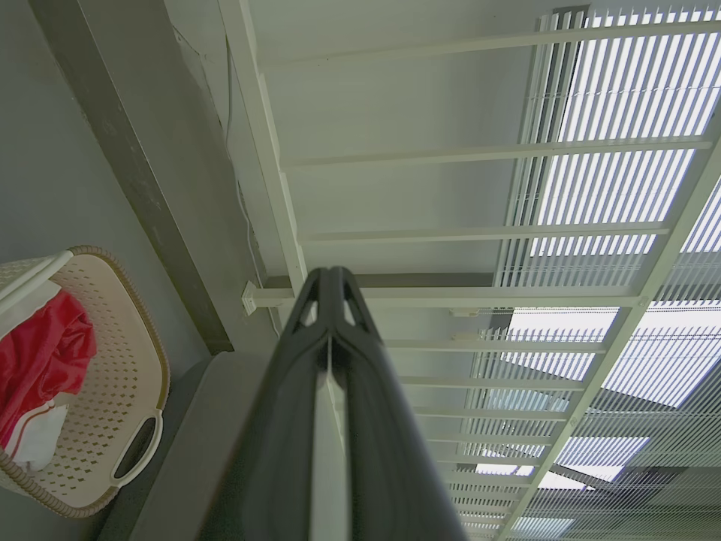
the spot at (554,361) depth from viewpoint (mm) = 1183
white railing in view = yes
